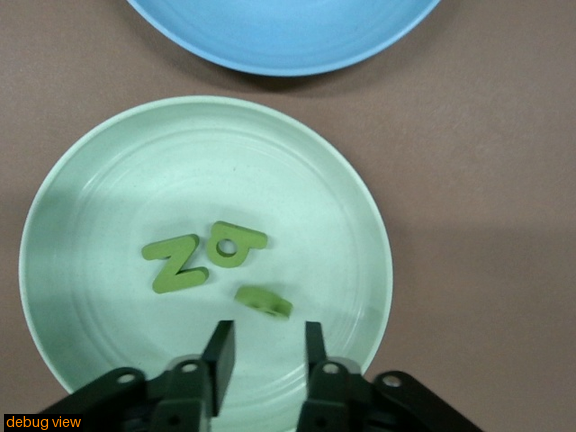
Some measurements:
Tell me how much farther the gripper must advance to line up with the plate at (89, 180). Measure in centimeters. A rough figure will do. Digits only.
3
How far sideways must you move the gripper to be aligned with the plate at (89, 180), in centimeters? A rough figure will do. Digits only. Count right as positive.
-10
